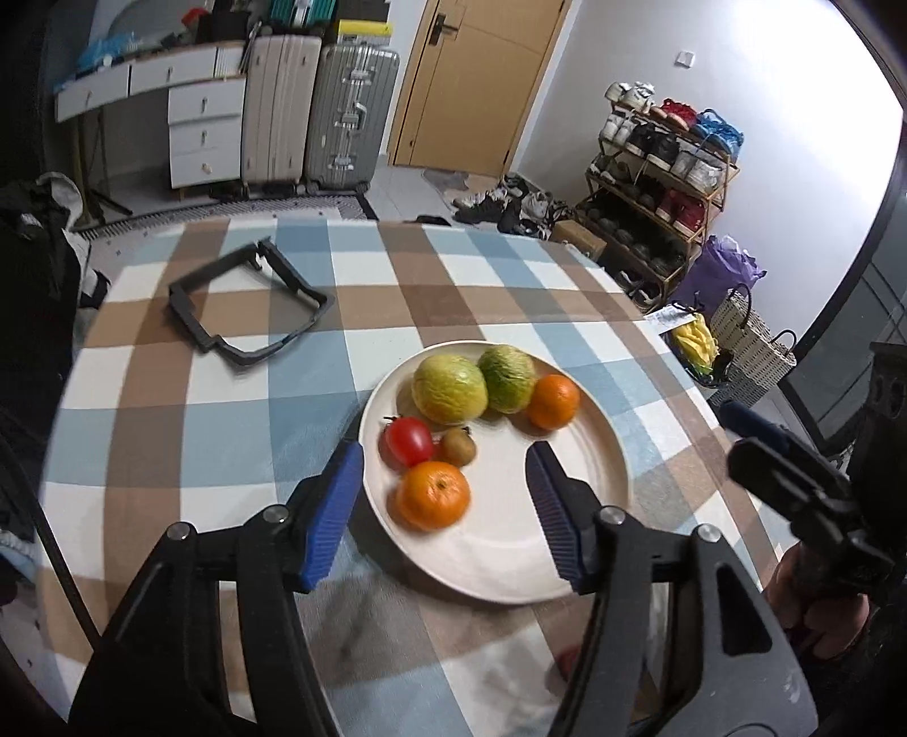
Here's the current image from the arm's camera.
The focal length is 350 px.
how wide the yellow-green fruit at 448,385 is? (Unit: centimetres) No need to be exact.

Something like 5 centimetres.

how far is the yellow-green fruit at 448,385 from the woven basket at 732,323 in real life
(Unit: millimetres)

Looks like 1077 millimetres.

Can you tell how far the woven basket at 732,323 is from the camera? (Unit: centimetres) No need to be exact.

Its depth is about 81 centimetres.

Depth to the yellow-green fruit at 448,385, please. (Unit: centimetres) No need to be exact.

Approximately 22 centimetres.

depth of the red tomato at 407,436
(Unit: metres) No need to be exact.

I'd say 0.21 metres.

